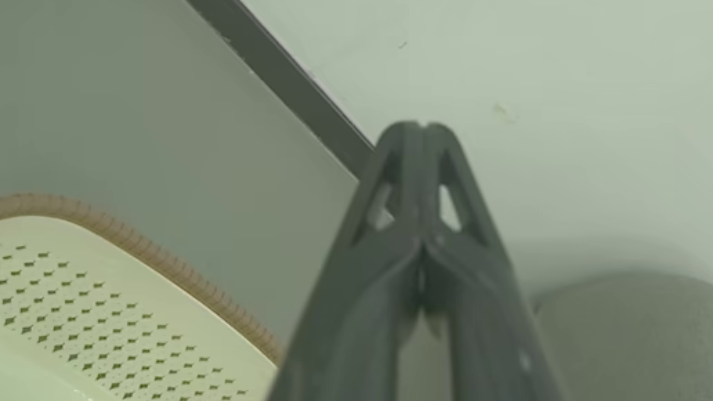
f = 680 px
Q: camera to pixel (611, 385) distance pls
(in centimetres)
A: It's roughly 69.6 cm from the lens.
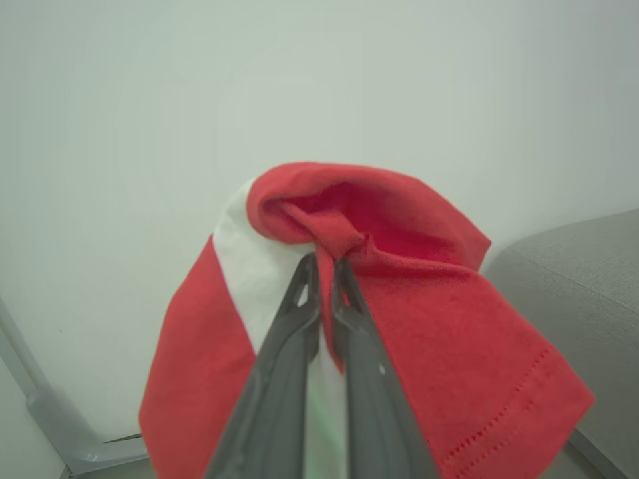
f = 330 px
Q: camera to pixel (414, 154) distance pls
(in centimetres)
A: It's roughly 60.8 cm from the lens.
